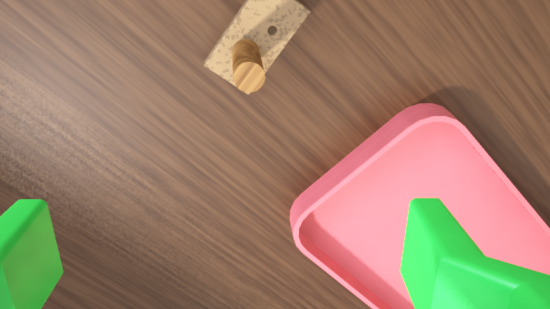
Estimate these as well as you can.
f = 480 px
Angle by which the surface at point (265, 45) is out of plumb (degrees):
90
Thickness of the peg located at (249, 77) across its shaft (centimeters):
2
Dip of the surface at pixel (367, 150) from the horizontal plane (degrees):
90
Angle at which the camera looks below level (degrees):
61
